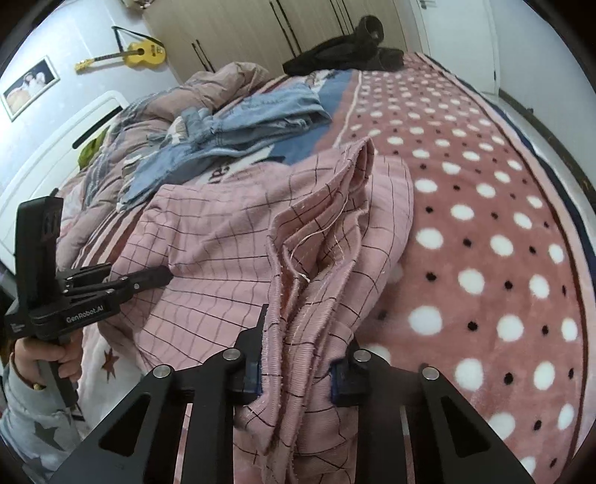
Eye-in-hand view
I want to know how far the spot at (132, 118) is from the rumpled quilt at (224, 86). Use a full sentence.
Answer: The distance from the spot at (132, 118) to the rumpled quilt at (224, 86) is 412 mm.
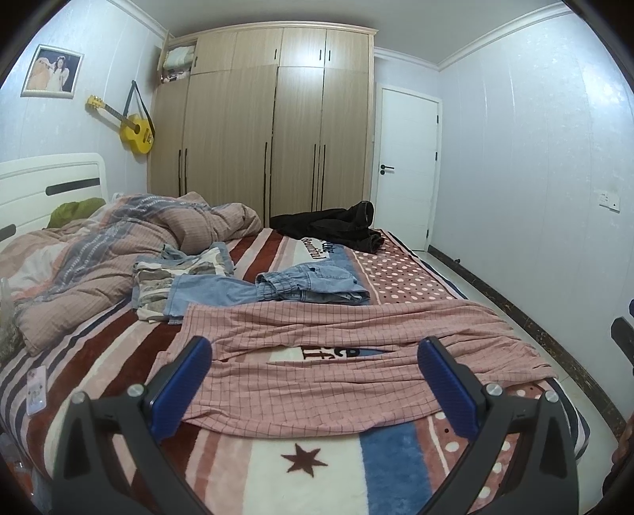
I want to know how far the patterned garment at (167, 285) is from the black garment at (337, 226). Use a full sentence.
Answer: The distance from the patterned garment at (167, 285) to the black garment at (337, 226) is 786 mm.
